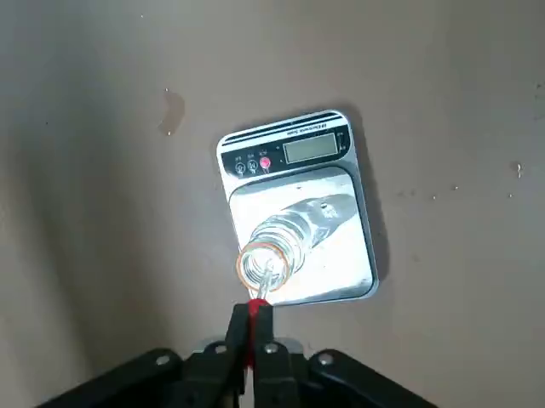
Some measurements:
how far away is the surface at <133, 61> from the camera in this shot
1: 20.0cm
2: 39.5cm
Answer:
2
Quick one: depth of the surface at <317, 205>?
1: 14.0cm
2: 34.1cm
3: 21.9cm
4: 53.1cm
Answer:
2
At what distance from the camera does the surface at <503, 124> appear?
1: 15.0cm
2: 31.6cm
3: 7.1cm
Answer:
2
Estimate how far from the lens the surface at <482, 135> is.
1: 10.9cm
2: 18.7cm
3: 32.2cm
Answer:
3
